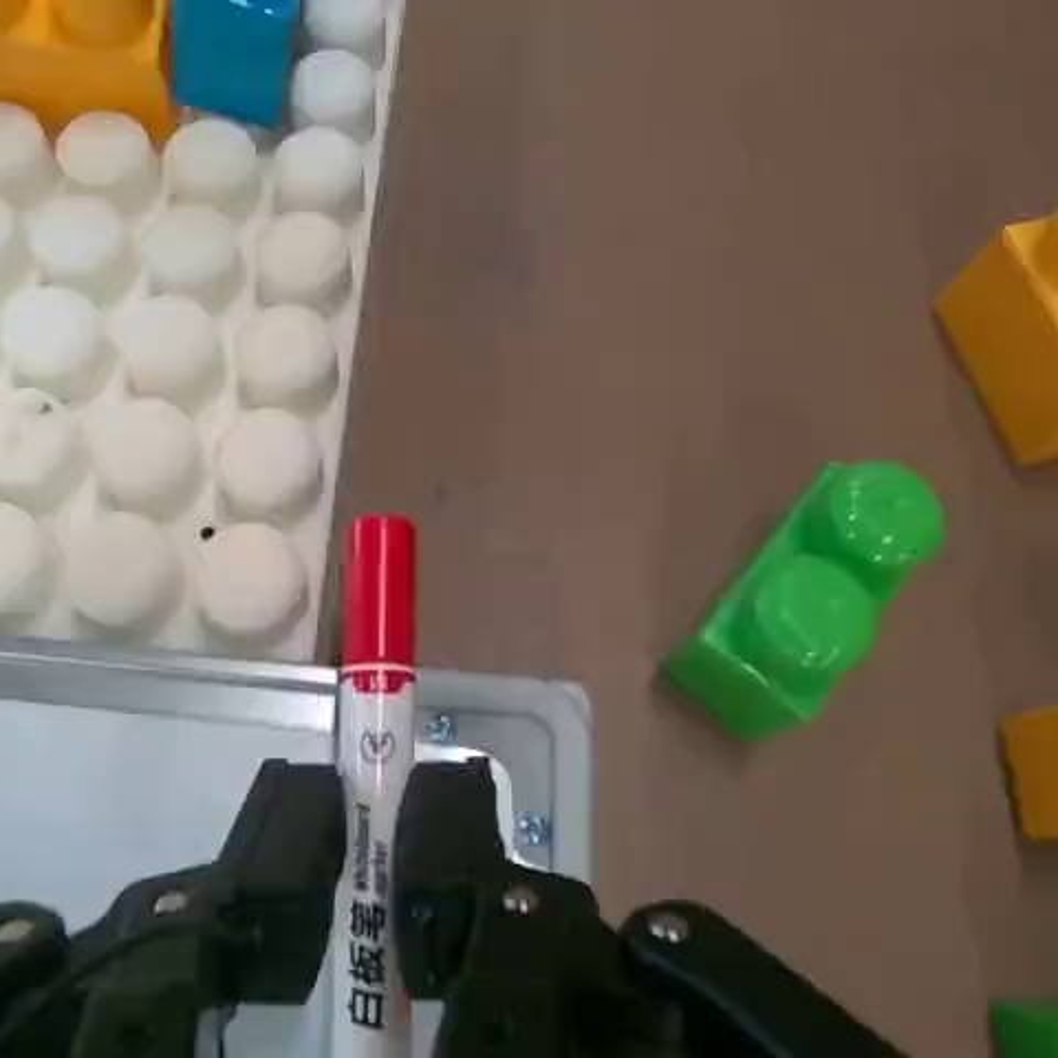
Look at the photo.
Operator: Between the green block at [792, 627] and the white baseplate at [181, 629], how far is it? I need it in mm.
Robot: 139 millimeters.
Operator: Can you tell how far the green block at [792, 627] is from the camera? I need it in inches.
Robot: 7.2 inches.
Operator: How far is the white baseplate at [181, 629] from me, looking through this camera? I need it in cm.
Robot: 20.4 centimeters.
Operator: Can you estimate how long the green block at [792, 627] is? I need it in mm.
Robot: 76 millimeters.
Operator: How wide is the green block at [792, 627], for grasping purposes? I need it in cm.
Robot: 3.5 centimeters.
